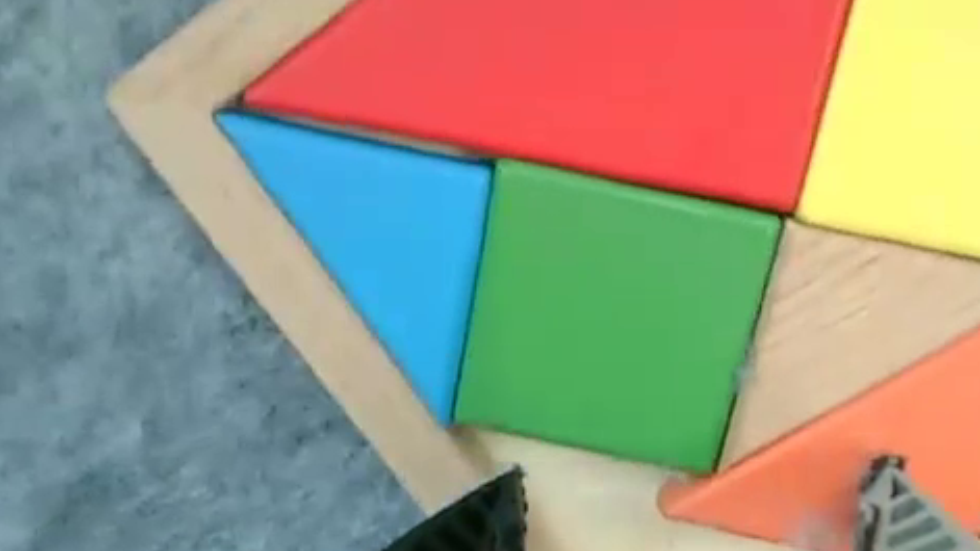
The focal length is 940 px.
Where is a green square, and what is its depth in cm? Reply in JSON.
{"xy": [616, 300], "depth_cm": 11.7}
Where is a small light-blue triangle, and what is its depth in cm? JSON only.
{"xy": [392, 217], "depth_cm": 11.6}
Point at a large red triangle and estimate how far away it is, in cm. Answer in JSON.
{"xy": [627, 19], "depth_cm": 10.8}
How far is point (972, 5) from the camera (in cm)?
10.5
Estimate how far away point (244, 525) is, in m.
0.140
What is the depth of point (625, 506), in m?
0.133
